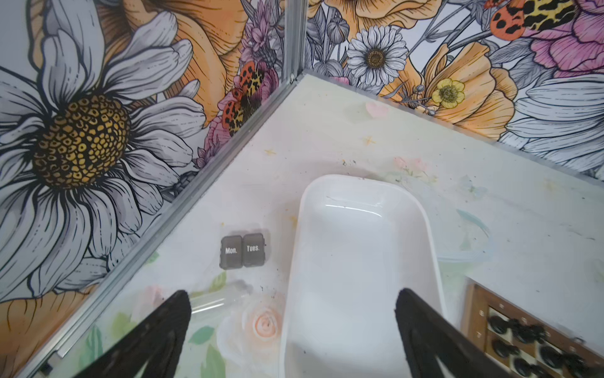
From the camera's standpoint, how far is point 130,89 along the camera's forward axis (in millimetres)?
247

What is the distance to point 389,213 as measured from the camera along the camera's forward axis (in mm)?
319

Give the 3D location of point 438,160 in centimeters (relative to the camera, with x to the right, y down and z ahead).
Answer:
(27.6, -3.9, 40.7)

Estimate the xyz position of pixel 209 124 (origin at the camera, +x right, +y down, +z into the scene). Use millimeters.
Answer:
(-157, -98, 392)

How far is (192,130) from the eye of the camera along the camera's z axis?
35.8cm

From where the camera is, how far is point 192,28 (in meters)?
0.286

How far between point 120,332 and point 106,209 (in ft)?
0.464

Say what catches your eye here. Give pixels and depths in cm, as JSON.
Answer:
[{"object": "grey pill box", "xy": [247, 250], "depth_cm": 28.0}]

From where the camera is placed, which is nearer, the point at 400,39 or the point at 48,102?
the point at 48,102

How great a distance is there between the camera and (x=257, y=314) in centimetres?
26.4

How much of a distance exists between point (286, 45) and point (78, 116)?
0.434 meters

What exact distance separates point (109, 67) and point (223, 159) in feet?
0.689

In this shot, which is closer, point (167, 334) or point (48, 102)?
point (167, 334)

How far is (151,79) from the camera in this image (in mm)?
264

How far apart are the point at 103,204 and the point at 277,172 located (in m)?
0.242

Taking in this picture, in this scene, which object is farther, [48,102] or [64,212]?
[64,212]

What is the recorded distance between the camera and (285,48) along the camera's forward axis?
51.8 centimetres

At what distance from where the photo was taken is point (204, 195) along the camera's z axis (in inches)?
13.59
